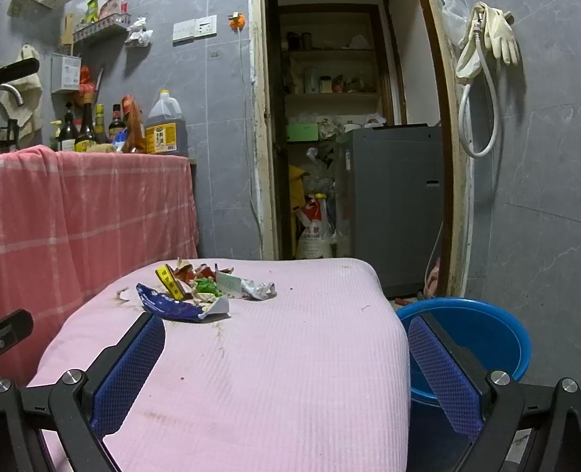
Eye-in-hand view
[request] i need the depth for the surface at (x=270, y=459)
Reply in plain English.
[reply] The surface at (x=270, y=459) lies at roughly 15.5 cm from the camera.
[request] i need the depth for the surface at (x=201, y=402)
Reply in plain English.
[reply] The surface at (x=201, y=402) lies at roughly 19.9 cm from the camera.
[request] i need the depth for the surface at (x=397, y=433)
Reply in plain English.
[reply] The surface at (x=397, y=433) lies at roughly 17.4 cm from the camera.
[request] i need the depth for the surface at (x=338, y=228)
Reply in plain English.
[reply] The surface at (x=338, y=228) lies at roughly 179.5 cm from the camera.
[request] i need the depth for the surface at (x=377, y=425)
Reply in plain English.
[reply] The surface at (x=377, y=425) lies at roughly 18.1 cm from the camera.
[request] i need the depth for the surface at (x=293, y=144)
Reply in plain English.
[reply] The surface at (x=293, y=144) lies at roughly 195.3 cm from the camera.
